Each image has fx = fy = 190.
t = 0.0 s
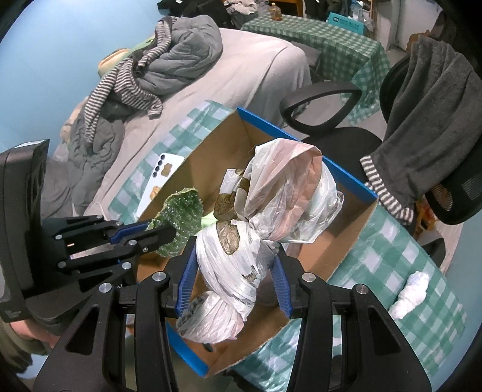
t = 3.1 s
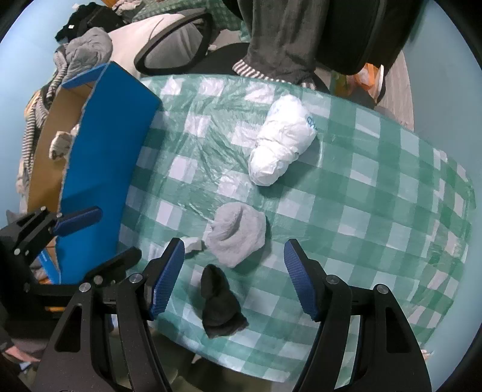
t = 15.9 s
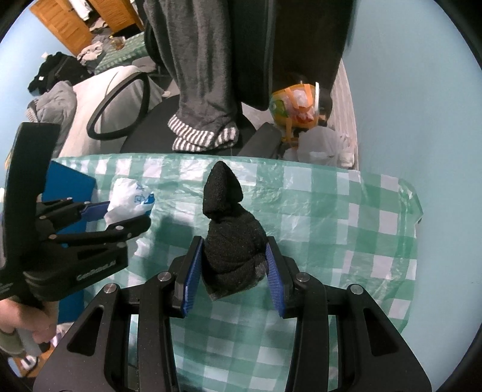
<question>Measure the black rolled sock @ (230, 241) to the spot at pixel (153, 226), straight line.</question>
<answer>About 18.3 centimetres apart.</answer>
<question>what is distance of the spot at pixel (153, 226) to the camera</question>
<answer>About 24.7 centimetres from the camera.</answer>
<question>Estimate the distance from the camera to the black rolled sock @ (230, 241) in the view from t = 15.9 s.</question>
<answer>I'd say 10.3 centimetres.</answer>
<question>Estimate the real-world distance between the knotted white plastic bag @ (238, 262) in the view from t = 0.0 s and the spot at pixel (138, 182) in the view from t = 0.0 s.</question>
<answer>Looks like 39.5 centimetres.</answer>
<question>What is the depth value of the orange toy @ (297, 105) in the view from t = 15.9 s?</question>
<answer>Looks like 64.4 centimetres.</answer>
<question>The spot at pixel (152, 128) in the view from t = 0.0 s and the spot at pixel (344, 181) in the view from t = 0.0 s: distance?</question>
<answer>Best guess: 90.8 centimetres.</answer>
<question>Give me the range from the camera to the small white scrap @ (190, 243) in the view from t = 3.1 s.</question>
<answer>Around 19.8 centimetres.</answer>
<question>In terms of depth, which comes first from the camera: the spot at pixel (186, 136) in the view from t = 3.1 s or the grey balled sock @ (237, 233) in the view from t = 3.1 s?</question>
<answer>The grey balled sock @ (237, 233) in the view from t = 3.1 s is nearer.</answer>
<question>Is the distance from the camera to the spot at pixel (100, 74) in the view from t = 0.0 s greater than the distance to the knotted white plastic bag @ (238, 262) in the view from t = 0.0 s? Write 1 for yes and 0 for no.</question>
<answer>1</answer>
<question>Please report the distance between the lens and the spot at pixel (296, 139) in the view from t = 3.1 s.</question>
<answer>Its depth is about 15.4 centimetres.</answer>
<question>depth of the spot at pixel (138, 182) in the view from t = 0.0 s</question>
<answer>40.7 centimetres, roughly.</answer>
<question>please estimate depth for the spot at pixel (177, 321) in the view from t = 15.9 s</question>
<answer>It's 21.0 centimetres away.</answer>
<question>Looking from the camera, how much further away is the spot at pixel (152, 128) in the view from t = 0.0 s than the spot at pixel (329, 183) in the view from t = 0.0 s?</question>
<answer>Roughly 74.3 centimetres.</answer>
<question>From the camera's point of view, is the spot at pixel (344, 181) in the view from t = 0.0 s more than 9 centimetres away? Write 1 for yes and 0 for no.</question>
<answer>1</answer>
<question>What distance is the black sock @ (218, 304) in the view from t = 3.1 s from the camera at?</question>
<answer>I'd estimate 16.6 centimetres.</answer>
